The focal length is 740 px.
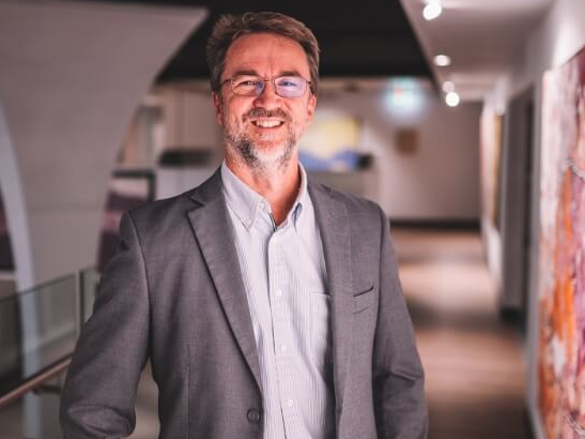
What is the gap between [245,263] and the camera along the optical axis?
5.37 ft

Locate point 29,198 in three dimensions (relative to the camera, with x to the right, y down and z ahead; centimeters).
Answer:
(-214, -17, 597)

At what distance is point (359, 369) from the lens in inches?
64.8

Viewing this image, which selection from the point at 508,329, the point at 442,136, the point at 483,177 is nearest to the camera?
the point at 508,329

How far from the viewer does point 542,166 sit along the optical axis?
427cm

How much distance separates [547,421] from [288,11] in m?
4.55

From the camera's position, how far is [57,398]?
10.5ft

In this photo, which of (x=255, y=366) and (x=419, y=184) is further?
(x=419, y=184)

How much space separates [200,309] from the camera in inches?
61.9

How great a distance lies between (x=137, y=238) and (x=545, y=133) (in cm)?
314

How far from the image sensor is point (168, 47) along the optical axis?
6081 millimetres

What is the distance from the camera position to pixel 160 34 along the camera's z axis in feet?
19.6

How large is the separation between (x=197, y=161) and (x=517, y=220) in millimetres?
7115

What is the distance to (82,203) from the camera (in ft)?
20.7

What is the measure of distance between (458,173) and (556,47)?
1454 centimetres

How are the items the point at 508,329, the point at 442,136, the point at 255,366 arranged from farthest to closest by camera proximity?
1. the point at 442,136
2. the point at 508,329
3. the point at 255,366

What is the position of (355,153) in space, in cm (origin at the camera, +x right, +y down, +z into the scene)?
(159, -166, 1864)

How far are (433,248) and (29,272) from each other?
9.81 metres

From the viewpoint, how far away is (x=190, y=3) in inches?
235

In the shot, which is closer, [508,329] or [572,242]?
[572,242]

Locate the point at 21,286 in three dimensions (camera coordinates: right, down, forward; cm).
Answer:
(-235, 58, 638)

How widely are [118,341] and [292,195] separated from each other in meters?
0.52
